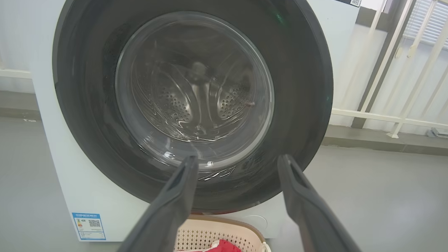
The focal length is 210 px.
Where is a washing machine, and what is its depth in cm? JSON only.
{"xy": [180, 65], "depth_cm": 42.1}
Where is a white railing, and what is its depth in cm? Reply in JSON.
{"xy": [401, 119], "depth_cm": 164.6}
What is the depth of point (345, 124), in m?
1.743
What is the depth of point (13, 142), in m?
0.907
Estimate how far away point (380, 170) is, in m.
1.223
